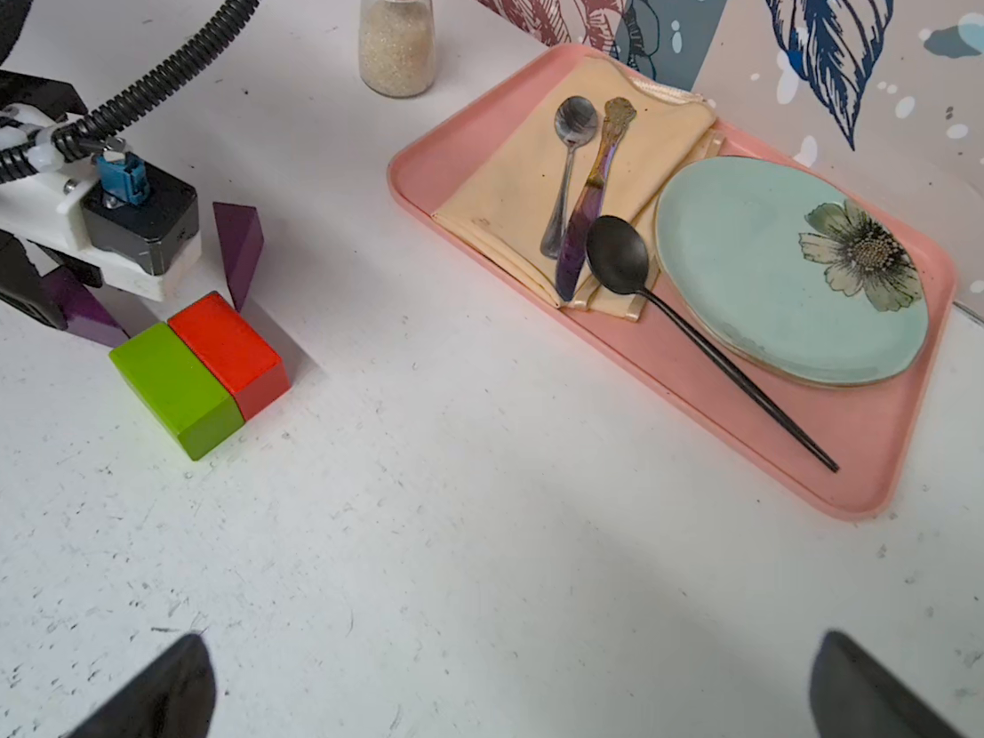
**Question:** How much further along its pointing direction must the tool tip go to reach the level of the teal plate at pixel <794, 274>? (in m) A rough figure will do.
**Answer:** 0.34

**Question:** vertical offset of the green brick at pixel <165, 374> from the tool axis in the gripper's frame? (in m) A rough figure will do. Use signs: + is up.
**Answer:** -0.07

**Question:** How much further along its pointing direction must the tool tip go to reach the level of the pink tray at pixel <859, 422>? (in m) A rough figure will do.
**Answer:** 0.25

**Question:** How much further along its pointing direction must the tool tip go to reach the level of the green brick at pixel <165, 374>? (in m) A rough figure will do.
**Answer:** 0.19

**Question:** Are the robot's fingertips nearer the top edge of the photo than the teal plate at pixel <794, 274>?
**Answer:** no

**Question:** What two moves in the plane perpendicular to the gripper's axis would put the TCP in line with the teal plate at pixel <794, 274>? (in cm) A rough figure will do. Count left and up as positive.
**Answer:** -20, -8

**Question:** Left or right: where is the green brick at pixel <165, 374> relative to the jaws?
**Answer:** left

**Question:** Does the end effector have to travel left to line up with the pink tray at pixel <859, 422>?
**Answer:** no

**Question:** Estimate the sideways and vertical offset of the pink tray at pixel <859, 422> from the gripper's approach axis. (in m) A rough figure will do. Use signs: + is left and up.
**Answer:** -0.22, -0.13

